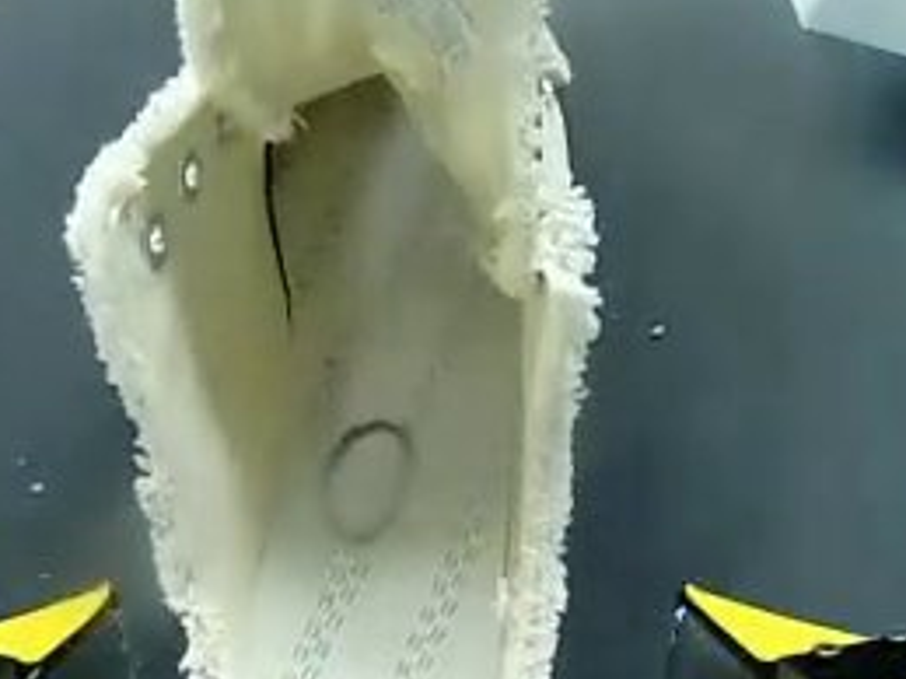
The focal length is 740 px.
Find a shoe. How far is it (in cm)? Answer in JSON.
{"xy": [337, 232], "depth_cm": 21.3}
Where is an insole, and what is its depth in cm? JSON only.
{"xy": [369, 642], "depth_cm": 16.9}
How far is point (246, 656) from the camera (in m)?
0.148
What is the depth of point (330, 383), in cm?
19.5
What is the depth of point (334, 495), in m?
0.183
